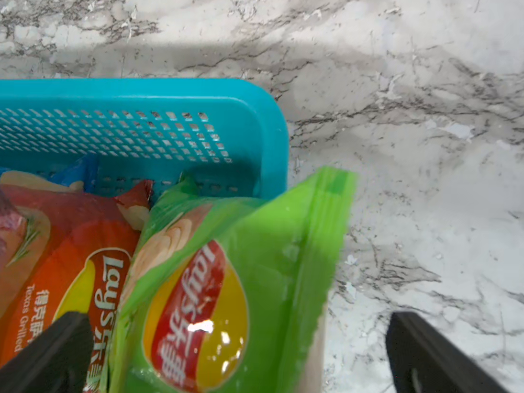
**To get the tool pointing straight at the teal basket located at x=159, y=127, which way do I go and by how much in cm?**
5.0 cm left and 0.3 cm up in the gripper frame.

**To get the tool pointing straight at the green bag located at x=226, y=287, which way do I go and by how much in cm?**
0.2 cm left and 2.1 cm up in the gripper frame.

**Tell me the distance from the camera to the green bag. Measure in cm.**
I'd estimate 8.4 cm.

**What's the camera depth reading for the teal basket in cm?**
Around 21.9 cm.

